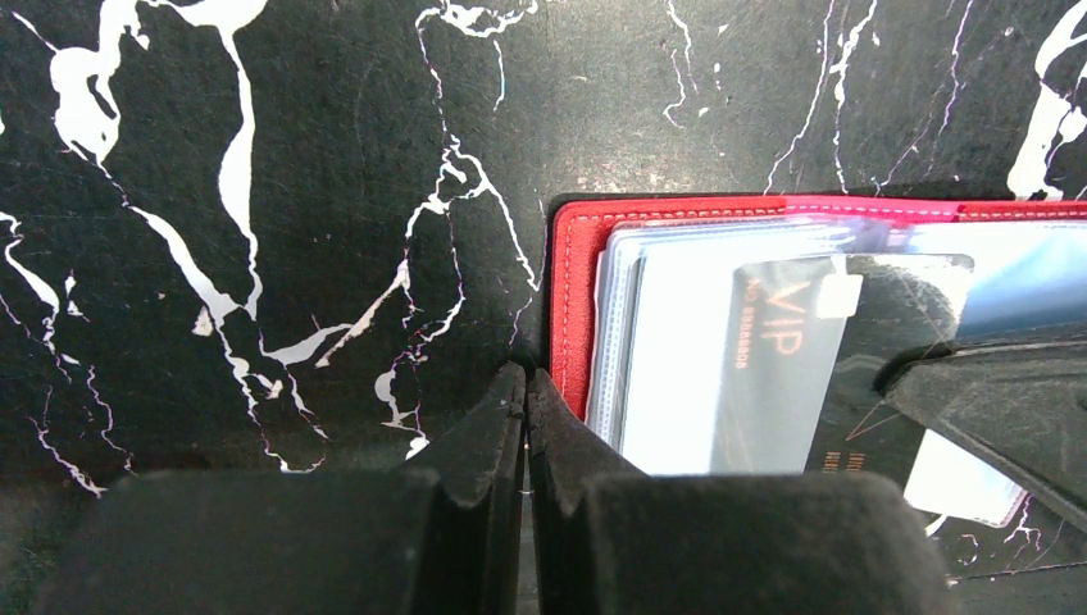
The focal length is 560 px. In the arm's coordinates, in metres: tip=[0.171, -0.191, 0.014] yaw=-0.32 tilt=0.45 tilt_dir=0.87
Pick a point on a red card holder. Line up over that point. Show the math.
Red card holder: pixel (586, 218)
Spot straight below the gripper: (524, 376)
Offset right in the image ≈ 0.015 m
Offset up in the image ≈ 0.044 m
Image right, in the arm's axes = (cos(yaw), sin(yaw)) = (cos(-0.32), sin(-0.32)) = (0.949, -0.315)
Image up, in the arm's axes = (-sin(yaw), cos(yaw)) = (0.315, 0.949)
Move = offset right * image right + offset up * image up = 0.015 * (0.949, -0.315) + 0.044 * (0.315, 0.949) = (0.028, 0.037) m
Goal = tip + move = (0.171, -0.191) + (0.028, 0.037) = (0.199, -0.154) m
Distance to move = sqrt(0.028^2 + 0.037^2) = 0.046 m
Lined up before the move (within 0.02 m)? 0.046 >= 0.02, so no
